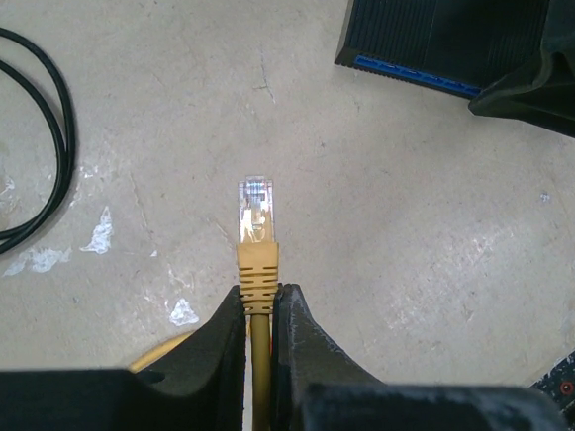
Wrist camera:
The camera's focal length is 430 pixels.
Let me know the depth of the spot at pixel 48,359.
A. 107 centimeters
B. 26 centimeters
C. 218 centimeters
D. 53 centimeters
B
How far into the scene is the spot at pixel 347,8, counting from the camera?
A. 41 centimeters
B. 62 centimeters
C. 94 centimeters
D. 27 centimeters
D
I want to know how far the spot at pixel 426,179 is from the camera.
A. 28 centimeters
B. 47 centimeters
A
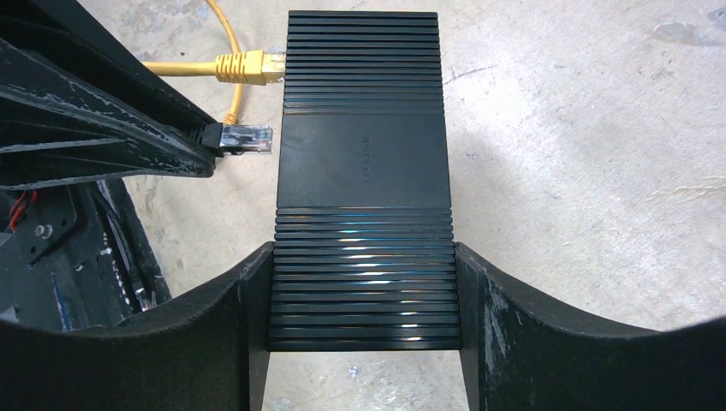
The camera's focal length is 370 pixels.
Let me know the depth of the spot at pixel 349,387.
A. 67 centimeters
B. 39 centimeters
C. 23 centimeters
C
How far into the scene is the spot at pixel 389,261, counting from the camera?
A. 13 centimeters
B. 8 centimeters
C. 5 centimeters
A
I want to know how far the spot at pixel 500,266 is from the camera.
A. 43 centimeters
B. 11 centimeters
C. 22 centimeters
C
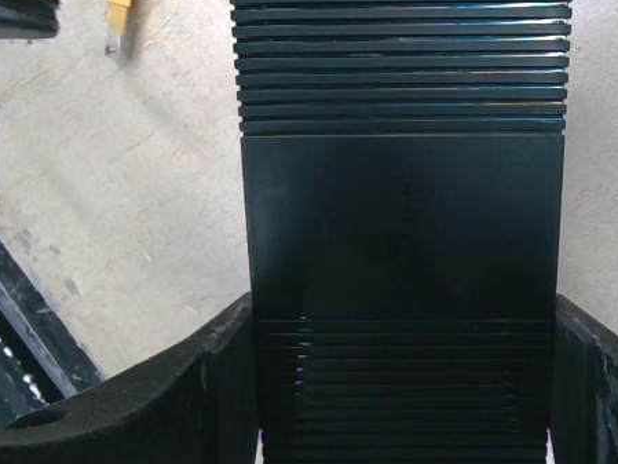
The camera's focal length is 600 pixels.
Let me know the depth of the spot at pixel 556,227.
A. 12 centimeters
B. 6 centimeters
C. 21 centimeters
A
How far into the scene is the spot at pixel 398,342, counting from the camera?
A. 13 centimeters
B. 19 centimeters
A
I want to know how far the spot at pixel 357,0 is from the camera.
A. 11 centimeters
B. 22 centimeters
A
